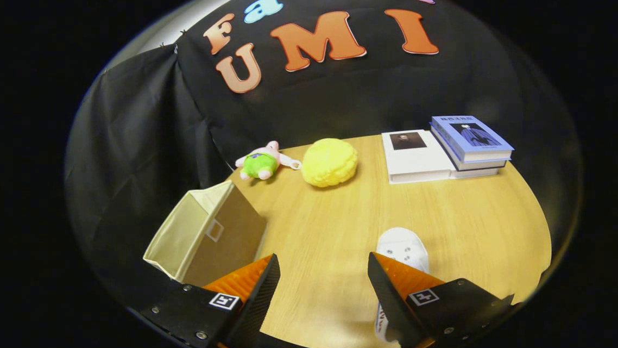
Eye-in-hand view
How far off is the beige fabric storage box at [204, 237] from whoever took this picture? I need it in mm.

243 mm.

For this image, determine the depth of the spot at [414, 65]. I need it in mm.

472 mm.

What's the depth to the wooden table at [458, 221]? I need it in mm.

244 mm.

depth check: the white shoe at [403, 248] vs the yellow round cushion at [329, 162], which is farther

The yellow round cushion.

What depth would a depth sensor at the camera report for the spot at [262, 224]? I need it in mm.

420 mm.

How far back from the lens is the spot at [310, 255]? I need it in mm.

318 mm.

Which has the lower depth value, the spot at [264, 115] or the spot at [242, 213]?

The spot at [242, 213].

How far off is the spot at [291, 140] from whoever took this picture? I need it in mm.

937 mm.

